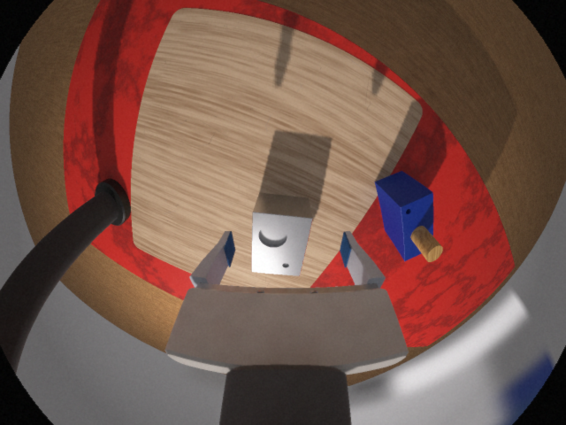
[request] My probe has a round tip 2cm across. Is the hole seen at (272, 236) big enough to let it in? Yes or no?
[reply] Yes
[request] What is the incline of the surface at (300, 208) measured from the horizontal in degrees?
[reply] 90
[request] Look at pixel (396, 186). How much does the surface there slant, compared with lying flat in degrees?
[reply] 90
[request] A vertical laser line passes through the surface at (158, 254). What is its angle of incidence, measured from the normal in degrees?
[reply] 1
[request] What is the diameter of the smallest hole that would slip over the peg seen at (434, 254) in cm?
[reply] 2
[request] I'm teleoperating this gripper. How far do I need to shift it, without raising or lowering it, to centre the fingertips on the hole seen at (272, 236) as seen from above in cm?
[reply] 3
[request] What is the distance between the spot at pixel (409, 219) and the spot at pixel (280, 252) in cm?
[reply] 16
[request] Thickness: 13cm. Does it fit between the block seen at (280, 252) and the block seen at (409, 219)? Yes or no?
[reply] No
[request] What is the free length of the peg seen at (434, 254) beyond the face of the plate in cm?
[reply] 4
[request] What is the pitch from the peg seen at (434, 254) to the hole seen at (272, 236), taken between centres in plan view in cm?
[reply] 18
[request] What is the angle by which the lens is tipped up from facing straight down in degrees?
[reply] 29
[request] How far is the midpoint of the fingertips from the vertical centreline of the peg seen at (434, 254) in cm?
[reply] 16
